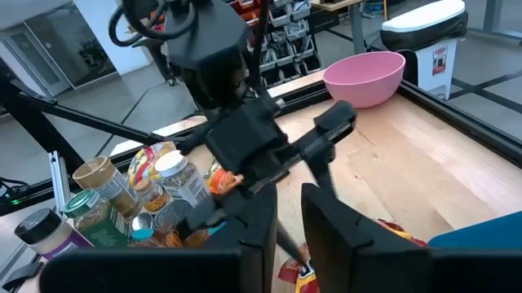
How far does the hand need to go straight ahead to be even with the tan-lidded jar near [96, 176]? Use cm. No need to be exact. Leave out the unit.
28
Which way is the tan-lidded jar near [96, 176] from the fingertips, left or right, and how far? Use cm. No need to be exact.
left 27
